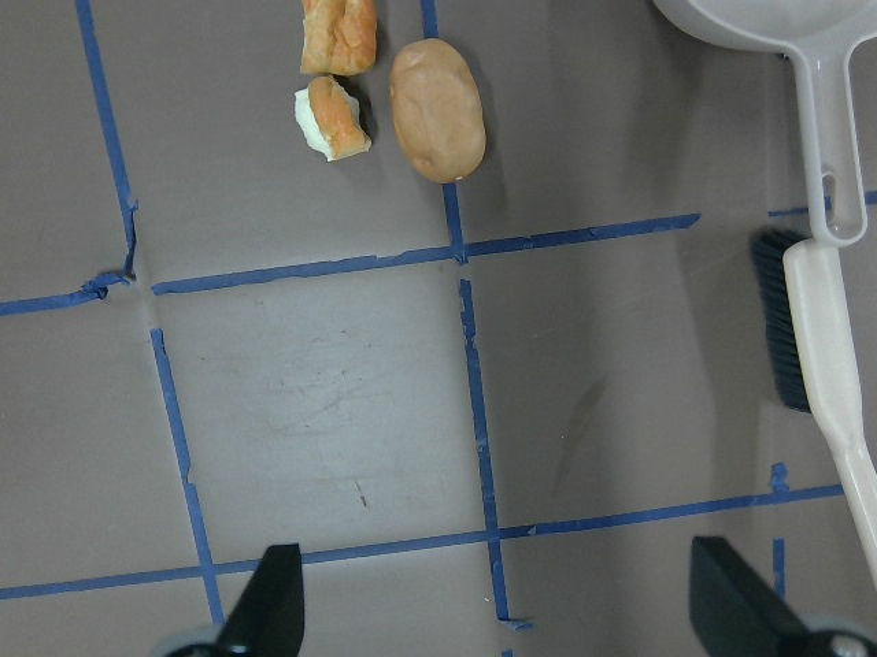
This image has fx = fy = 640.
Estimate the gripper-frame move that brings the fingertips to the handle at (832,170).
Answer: 232 millimeters right, then 131 millimeters up, then 259 millimeters forward.
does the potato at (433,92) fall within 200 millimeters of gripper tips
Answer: No.
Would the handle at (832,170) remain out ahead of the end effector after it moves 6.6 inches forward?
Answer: Yes.
